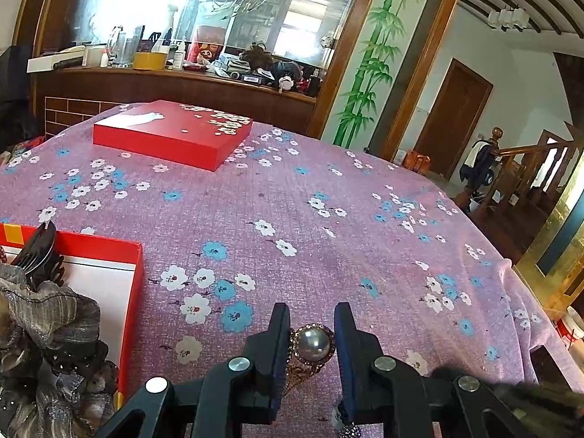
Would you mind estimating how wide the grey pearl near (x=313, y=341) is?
1.4 cm.
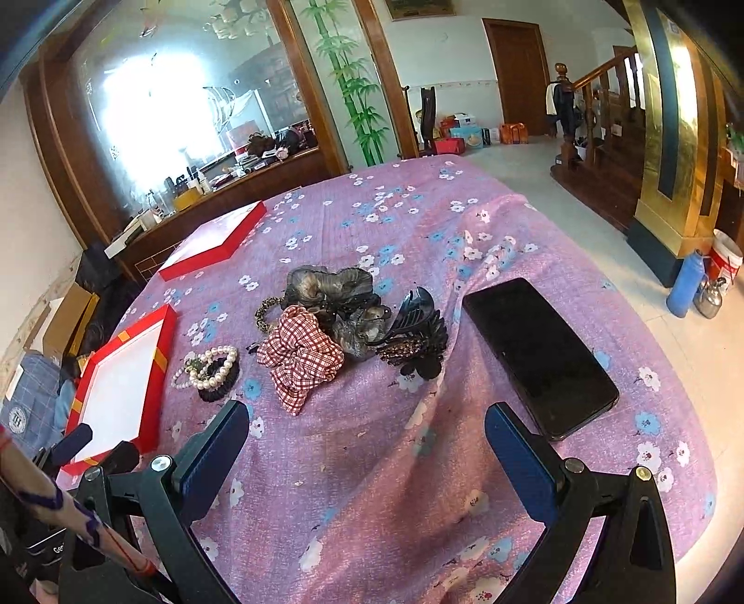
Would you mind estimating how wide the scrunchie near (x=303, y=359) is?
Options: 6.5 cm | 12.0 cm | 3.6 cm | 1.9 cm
6.5 cm
